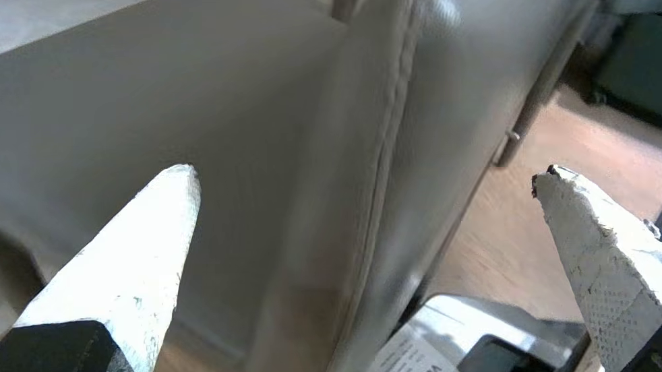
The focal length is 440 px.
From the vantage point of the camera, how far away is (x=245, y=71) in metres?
0.471

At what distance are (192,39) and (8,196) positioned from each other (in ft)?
0.898

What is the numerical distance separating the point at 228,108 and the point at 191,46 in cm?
12.5

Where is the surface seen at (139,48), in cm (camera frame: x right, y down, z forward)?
(-20.9, -15.0, 47.9)

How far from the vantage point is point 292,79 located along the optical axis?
1.550 feet

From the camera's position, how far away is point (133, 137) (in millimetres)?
376

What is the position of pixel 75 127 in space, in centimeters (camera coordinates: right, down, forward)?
(-21.8, -5.0, 37.4)

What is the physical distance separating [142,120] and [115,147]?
0.041m

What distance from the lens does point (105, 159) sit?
352 millimetres

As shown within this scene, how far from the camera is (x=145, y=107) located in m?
0.407

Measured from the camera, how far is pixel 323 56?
521mm

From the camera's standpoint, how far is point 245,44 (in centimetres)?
51.2

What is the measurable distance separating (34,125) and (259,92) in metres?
0.200

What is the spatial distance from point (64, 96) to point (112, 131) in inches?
2.81

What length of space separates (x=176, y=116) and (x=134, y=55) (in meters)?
0.118

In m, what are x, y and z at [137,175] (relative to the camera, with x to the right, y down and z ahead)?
(-0.152, -0.008, 0.345)

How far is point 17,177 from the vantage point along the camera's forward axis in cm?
32.5

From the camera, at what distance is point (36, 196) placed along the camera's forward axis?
31.6 centimetres
